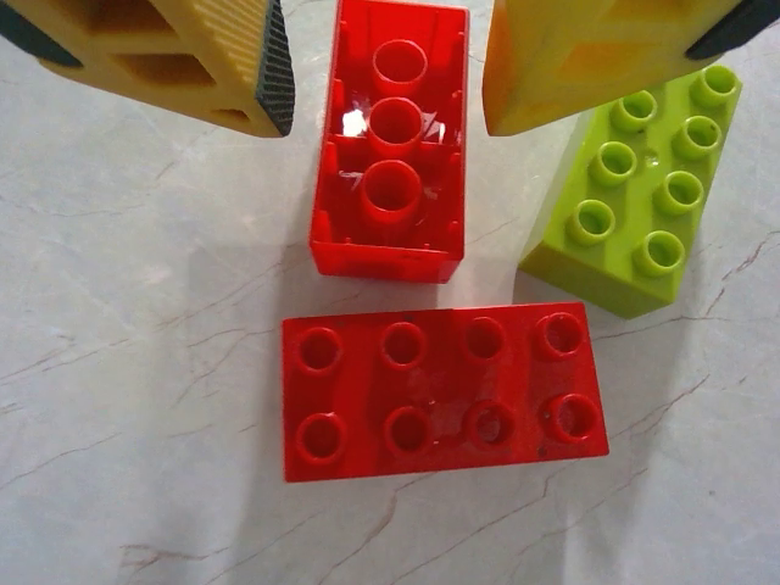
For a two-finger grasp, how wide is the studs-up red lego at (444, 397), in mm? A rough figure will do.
about 30 mm
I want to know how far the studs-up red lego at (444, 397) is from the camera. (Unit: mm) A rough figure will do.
about 92 mm
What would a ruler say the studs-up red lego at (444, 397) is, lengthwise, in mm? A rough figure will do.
about 62 mm
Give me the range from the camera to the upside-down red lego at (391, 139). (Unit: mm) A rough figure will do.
about 107 mm
